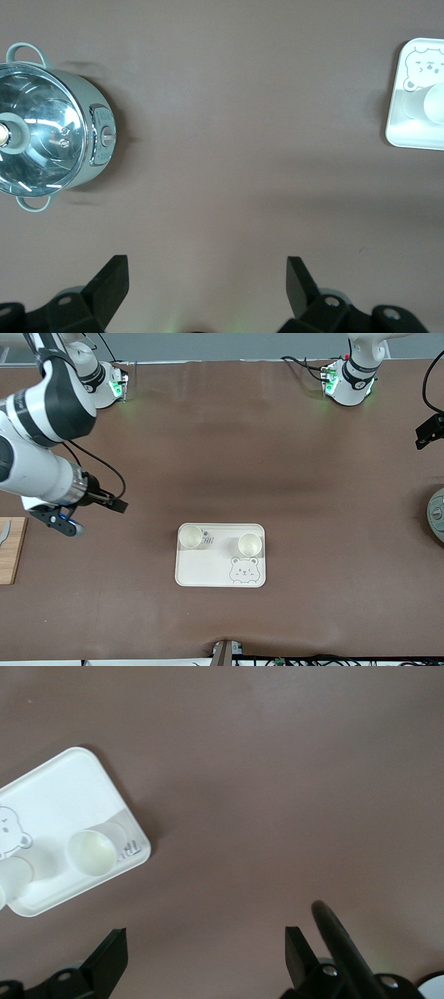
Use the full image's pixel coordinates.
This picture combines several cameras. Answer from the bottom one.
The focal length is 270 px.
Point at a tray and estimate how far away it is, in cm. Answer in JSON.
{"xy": [63, 791], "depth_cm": 45.2}
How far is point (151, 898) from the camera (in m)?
0.52
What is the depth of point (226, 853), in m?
0.48
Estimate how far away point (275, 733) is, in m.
0.42
